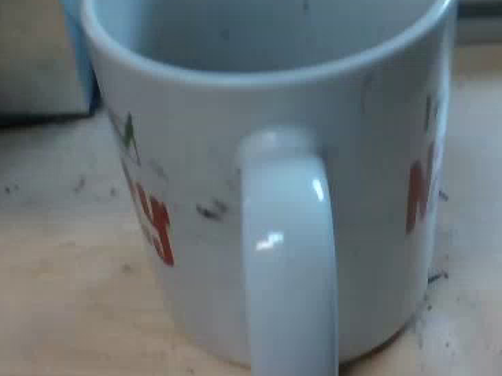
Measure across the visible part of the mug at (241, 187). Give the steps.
Real span ≈ 7.5 cm
Edge pixels: (129, 187), (438, 187)
Span in the image = 438 - 129 = 309 px
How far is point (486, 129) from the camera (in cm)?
29.1
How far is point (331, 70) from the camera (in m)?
0.164
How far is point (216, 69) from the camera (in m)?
0.235
